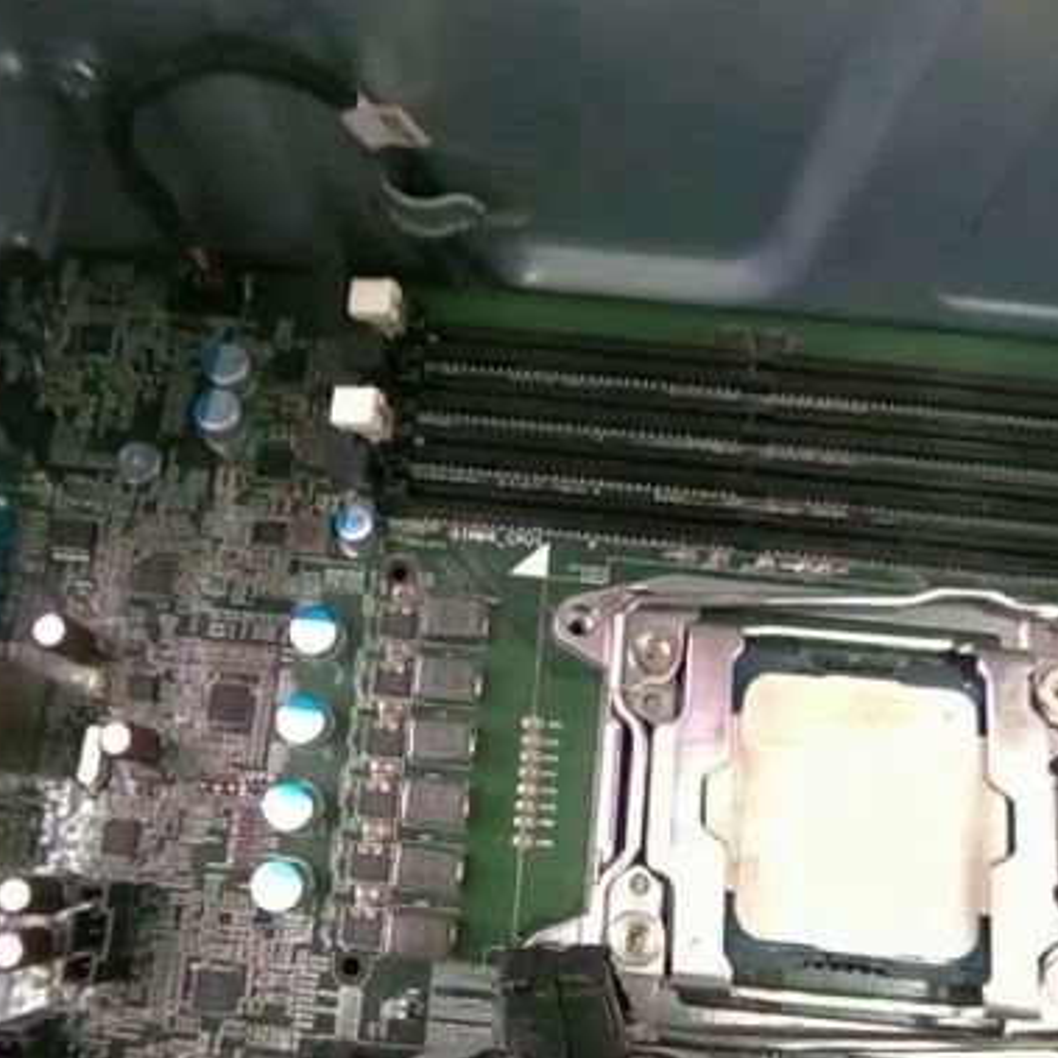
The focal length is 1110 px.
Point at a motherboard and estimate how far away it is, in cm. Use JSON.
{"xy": [210, 718], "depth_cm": 18.8}
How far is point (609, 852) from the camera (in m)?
0.179
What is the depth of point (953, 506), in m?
0.197
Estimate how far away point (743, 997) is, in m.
0.174
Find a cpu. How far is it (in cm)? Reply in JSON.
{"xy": [844, 810], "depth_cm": 17.7}
